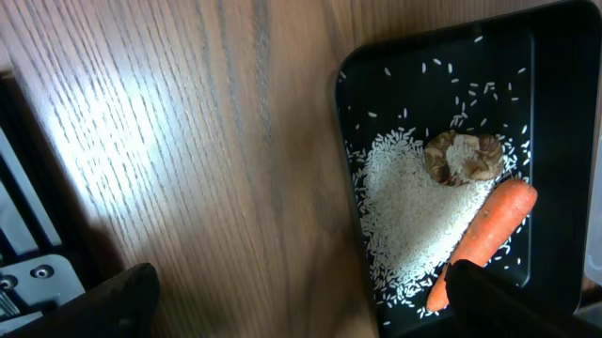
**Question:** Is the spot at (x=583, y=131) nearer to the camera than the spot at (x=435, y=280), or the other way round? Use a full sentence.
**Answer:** Comparing the spot at (x=435, y=280) and the spot at (x=583, y=131), the smaller distance from the camera belongs to the spot at (x=583, y=131).

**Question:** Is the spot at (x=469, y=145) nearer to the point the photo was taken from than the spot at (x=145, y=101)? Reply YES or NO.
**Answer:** NO

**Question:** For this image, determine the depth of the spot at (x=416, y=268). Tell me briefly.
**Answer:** The scene depth at the spot at (x=416, y=268) is 26.7 cm.

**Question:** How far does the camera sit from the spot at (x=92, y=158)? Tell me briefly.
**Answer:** The scene depth at the spot at (x=92, y=158) is 19.5 cm.

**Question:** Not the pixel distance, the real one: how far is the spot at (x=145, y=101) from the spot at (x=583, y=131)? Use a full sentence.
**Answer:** The real-world distance between the spot at (x=145, y=101) and the spot at (x=583, y=131) is approximately 30.6 cm.

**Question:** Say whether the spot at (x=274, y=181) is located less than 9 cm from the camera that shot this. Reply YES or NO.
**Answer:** NO

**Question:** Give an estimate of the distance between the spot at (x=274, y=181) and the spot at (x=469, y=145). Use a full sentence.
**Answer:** distance from the spot at (x=274, y=181) to the spot at (x=469, y=145) is roughly 14.5 cm

